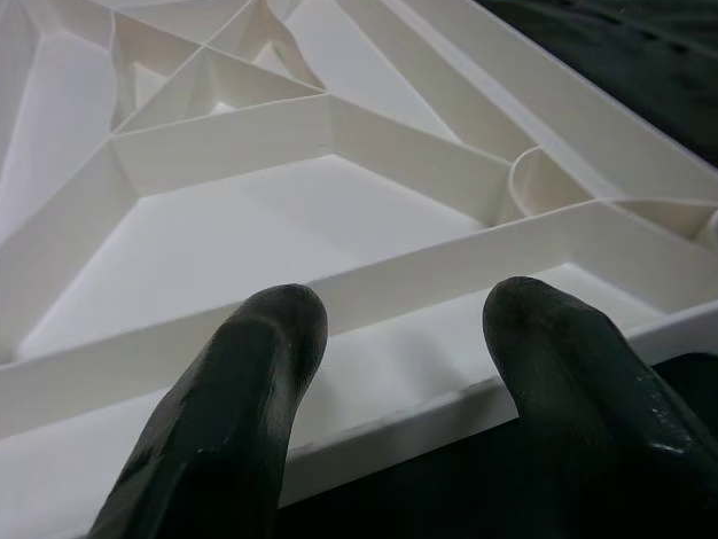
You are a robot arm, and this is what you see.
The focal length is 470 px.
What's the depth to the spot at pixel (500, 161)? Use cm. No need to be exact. 12 cm
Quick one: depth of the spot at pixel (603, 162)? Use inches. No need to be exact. 6 in
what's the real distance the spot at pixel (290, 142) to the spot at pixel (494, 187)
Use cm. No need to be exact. 6 cm
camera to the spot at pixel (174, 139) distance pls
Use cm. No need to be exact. 13 cm
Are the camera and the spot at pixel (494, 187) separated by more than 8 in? No
